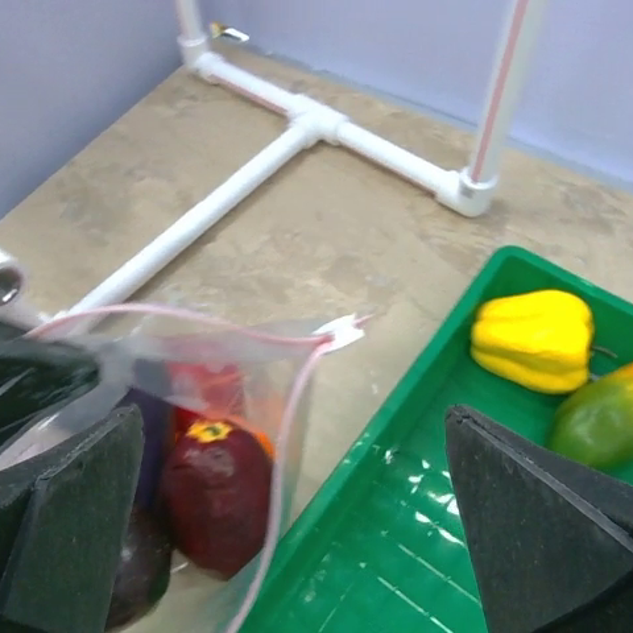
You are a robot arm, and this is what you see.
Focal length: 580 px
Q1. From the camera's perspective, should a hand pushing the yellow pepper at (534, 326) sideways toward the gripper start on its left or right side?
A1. right

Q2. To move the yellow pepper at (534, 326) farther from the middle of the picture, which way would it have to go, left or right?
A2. right

